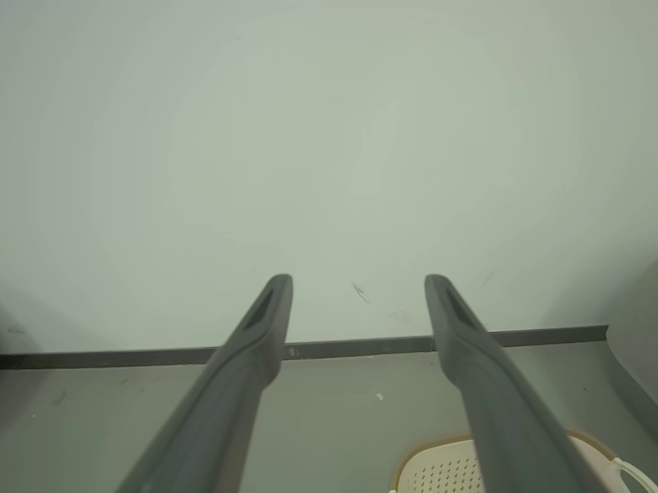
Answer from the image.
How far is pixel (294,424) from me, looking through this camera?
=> 23.8 in.
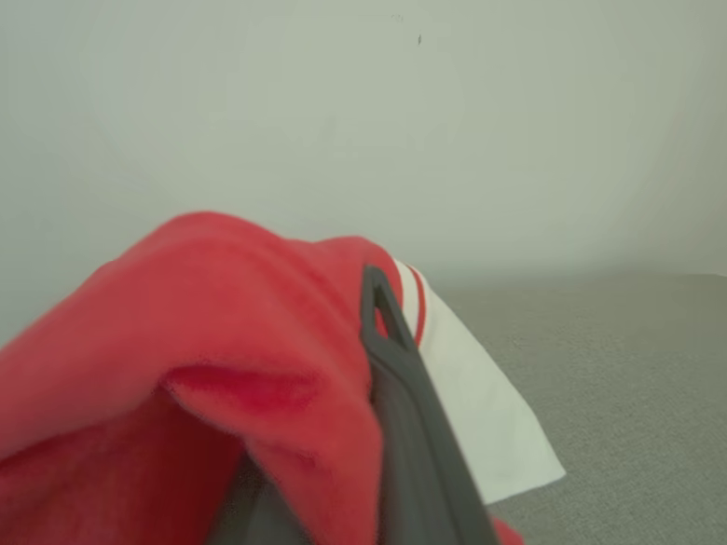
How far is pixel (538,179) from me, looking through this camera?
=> 21.5 in.
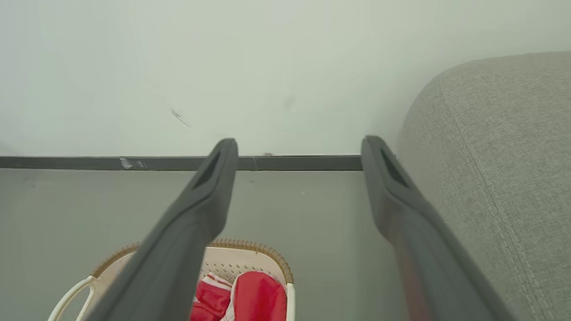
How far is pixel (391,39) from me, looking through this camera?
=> 19.5 in.
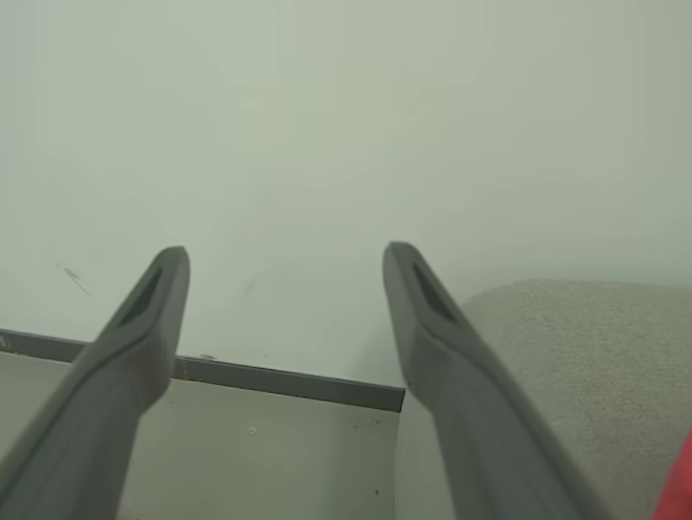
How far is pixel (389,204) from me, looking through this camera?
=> 21.3 in.
